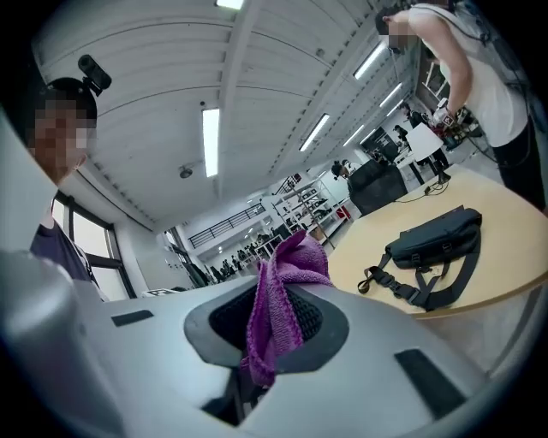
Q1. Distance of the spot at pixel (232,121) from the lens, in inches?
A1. 71.5 inches.

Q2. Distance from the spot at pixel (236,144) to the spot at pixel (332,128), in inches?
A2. Roughly 135.5 inches in a straight line.

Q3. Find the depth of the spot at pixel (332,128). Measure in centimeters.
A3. Roughly 368.1 centimeters from the viewpoint.

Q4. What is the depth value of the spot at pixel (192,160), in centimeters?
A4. Looks like 200.6 centimeters.

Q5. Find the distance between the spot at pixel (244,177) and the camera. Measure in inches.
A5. Roughly 141.4 inches.

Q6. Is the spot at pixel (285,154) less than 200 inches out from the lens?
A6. Yes.

